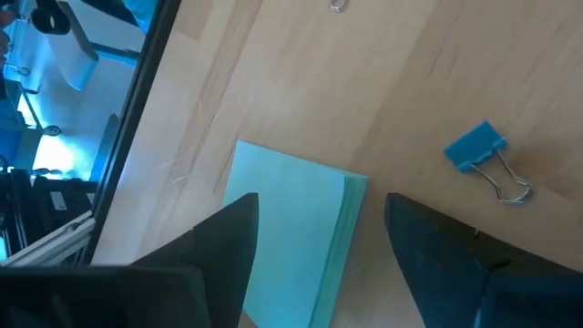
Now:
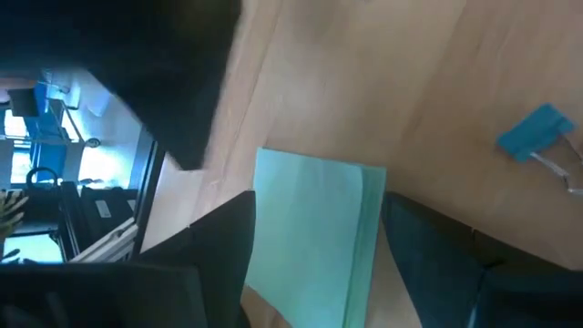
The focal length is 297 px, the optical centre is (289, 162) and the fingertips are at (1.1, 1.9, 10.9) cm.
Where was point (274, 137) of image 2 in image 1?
[245, 132]
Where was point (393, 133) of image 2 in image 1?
[357, 138]
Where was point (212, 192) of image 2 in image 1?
[177, 189]
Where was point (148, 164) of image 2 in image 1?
[112, 156]
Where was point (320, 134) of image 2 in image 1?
[289, 133]
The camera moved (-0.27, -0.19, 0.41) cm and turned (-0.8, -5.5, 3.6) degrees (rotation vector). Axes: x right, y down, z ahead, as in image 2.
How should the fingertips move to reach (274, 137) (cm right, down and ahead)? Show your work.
Same point in image 1: (245, 132)
Lens distortion: small
Without the rotation = (245, 132) rotated by (0.8, 5.5, -3.6) degrees = (272, 130)
Disparity in y = 130 - 137 = -7 px, too small to triangulate
Depth ≈ 16.3 cm
Right of the camera = (x - centre x) * depth / focal length = (274 - 289) * 16.3 / 297 = -0.8 cm
Down from the camera = (y - centre y) * depth / focal length = (137 - 162) * 16.3 / 297 = -1.4 cm
Offset = (right, down, depth) - fingertips = (-0.8, -1.4, 16.3) - (1.1, 1.9, 10.9) = (-1.9, -3.3, 5.4) cm
Between the fingers? no
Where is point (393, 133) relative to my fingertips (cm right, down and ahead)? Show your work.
Same point in image 1: (357, 138)
Lens distortion: small
Without the rotation = (357, 138) rotated by (0.8, 5.5, -3.6) degrees = (386, 128)
Disparity in x = 386 - 393 = -7 px, too small to triangulate
Depth ≈ 11.6 cm
Right of the camera = (x - centre x) * depth / focal length = (393 - 289) * 11.6 / 297 = 4.1 cm
Down from the camera = (y - centre y) * depth / focal length = (133 - 162) * 11.6 / 297 = -1.1 cm
Offset = (right, down, depth) - fingertips = (4.1, -1.1, 11.6) - (1.1, 1.9, 10.9) = (3.0, -3.0, 0.7) cm
Between the fingers? no
